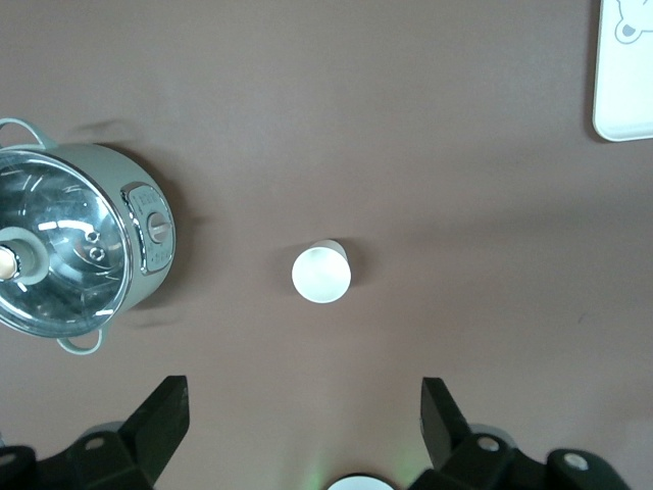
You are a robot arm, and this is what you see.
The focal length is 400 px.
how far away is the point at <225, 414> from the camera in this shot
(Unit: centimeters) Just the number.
69.2
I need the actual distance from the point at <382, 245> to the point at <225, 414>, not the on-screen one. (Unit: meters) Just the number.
0.408
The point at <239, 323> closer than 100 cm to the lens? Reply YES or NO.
YES
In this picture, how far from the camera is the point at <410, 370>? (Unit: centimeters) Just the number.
63.7
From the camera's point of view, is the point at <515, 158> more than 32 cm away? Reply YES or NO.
YES
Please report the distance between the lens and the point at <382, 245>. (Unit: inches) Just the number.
23.1
